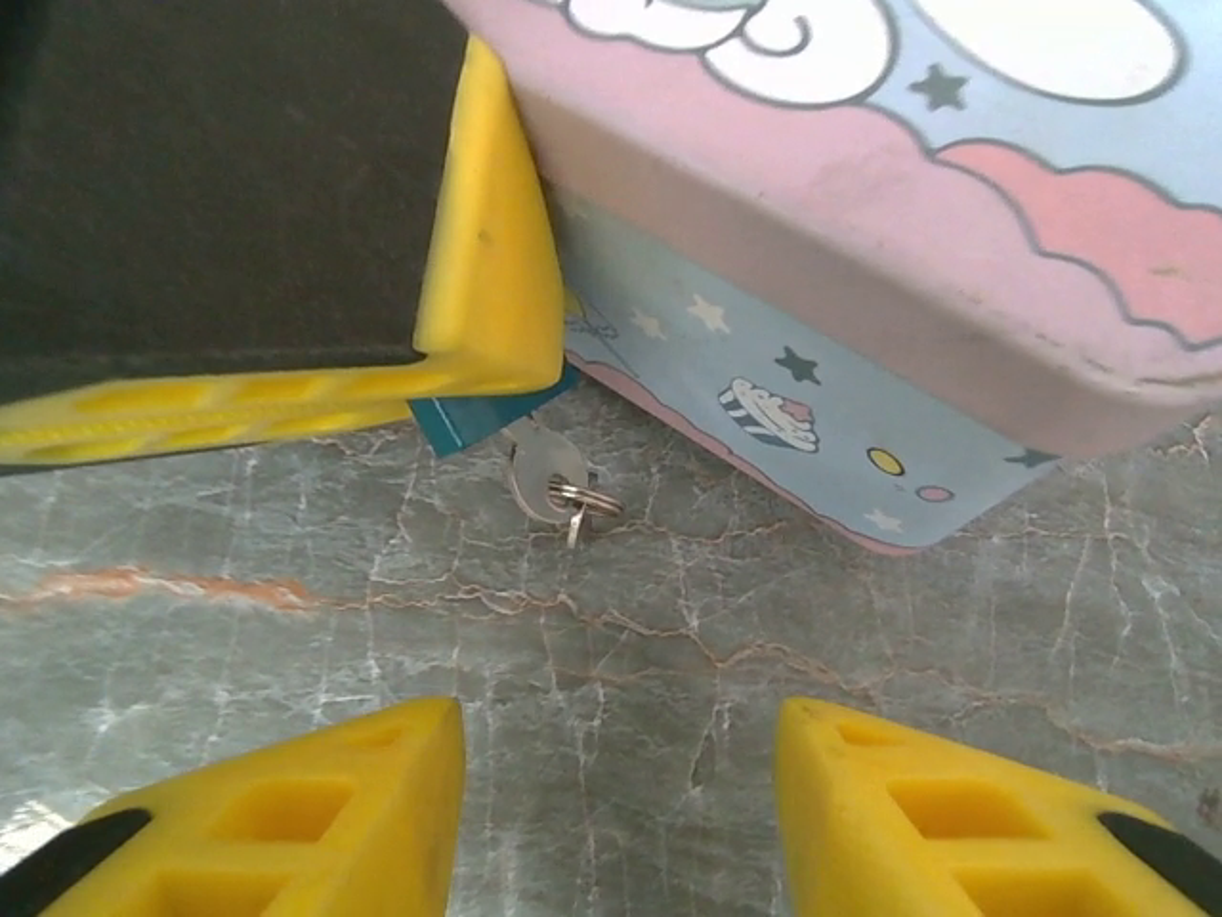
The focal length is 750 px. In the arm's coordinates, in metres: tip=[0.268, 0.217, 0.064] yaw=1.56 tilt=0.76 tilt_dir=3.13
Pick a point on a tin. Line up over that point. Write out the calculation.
Tin: at (860, 249)
Spot straight below the gripper: (620, 717)
Error right in the picture: about 0.023 m
Error up in the picture: about 0.045 m
Picture right, in the arm's axes = (cos(yaw), sin(yaw)) = (cos(1.56), sin(1.56)) = (0.011, 1.000)
Picture up, in the arm's axes = (-sin(yaw), cos(yaw)) = (-1.000, 0.011)
Move = error right * picture right + error up * picture up = 0.023 * (0.011, 1.000) + 0.045 * (-1.000, 0.011) = (-0.045, 0.023) m
New position = tip + move = (0.268, 0.217) + (-0.045, 0.023) = (0.223, 0.240) m
Length of the move = sqrt((-0.045)^2 + 0.023^2) = 0.051 m
Lined up to begin with (within 0.02 m)? 0.051 >= 0.02, so no
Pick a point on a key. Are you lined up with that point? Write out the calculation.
Key: at (550, 476)
Spot straight below the gripper: (620, 717)
Error right in the picture: about -0.015 m
Error up in the picture: about 0.048 m
Picture right, in the arm's axes = (cos(yaw), sin(yaw)) = (cos(1.56), sin(1.56)) = (0.011, 1.000)
Picture up, in the arm's axes = (-sin(yaw), cos(yaw)) = (-1.000, 0.011)
Move = error right * picture right + error up * picture up = -0.015 * (0.011, 1.000) + 0.048 * (-1.000, 0.011) = (-0.048, -0.014) m
New position = tip + move = (0.268, 0.217) + (-0.048, -0.014) = (0.220, 0.203) m
Length of the move = sqrt((-0.048)^2 + (-0.014)^2) = 0.050 m
Lined up (within 0.02 m)? 0.050 >= 0.02, so no
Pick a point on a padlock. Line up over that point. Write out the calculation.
Padlock: at (459, 417)
Spot straight below the gripper: (620, 717)
Error right in the picture: about -0.020 m
Error up in the picture: about 0.039 m
Picture right, in the arm's axes = (cos(yaw), sin(yaw)) = (cos(1.56), sin(1.56)) = (0.011, 1.000)
Picture up, in the arm's axes = (-sin(yaw), cos(yaw)) = (-1.000, 0.011)
Move = error right * picture right + error up * picture up = -0.020 * (0.011, 1.000) + 0.039 * (-1.000, 0.011) = (-0.039, -0.020) m
New position = tip + move = (0.268, 0.217) + (-0.039, -0.020) = (0.229, 0.197) m
Length of the move = sqrt((-0.039)^2 + (-0.020)^2) = 0.044 m
Lined up to begin with (within 0.02 m)? 0.044 >= 0.02, so no
